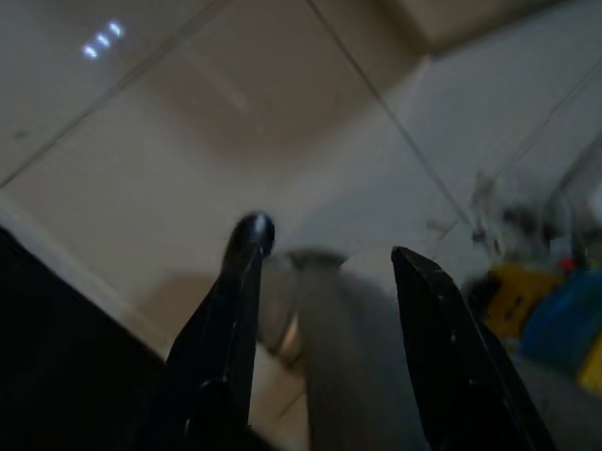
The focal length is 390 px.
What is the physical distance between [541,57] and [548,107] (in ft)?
0.362

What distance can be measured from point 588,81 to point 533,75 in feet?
0.559

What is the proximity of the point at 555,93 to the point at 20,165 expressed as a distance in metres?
1.050

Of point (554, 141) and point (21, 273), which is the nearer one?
point (21, 273)

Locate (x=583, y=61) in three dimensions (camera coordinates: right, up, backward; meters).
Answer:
(0.653, 0.380, -0.889)

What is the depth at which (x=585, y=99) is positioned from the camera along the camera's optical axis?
2.956ft

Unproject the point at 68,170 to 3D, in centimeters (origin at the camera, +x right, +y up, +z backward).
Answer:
(-35.0, 8.4, -59.0)

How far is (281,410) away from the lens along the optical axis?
746mm

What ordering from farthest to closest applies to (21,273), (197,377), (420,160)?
1. (420,160)
2. (21,273)
3. (197,377)

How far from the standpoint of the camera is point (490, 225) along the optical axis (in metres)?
0.846

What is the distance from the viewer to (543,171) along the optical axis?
88.3 cm

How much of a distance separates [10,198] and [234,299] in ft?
2.093

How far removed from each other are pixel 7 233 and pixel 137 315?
0.221 m

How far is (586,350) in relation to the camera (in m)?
0.596

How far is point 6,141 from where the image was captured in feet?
1.842

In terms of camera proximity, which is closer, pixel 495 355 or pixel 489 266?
pixel 495 355

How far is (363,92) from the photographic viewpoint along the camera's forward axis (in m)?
0.709

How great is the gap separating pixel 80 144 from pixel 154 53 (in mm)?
179

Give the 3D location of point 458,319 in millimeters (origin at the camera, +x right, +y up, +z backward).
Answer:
(32, -19, -78)

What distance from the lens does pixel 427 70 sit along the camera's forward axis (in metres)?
0.751

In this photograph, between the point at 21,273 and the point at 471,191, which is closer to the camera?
the point at 21,273

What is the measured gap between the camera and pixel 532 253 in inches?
33.42

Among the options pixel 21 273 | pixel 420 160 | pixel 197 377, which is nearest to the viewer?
pixel 197 377
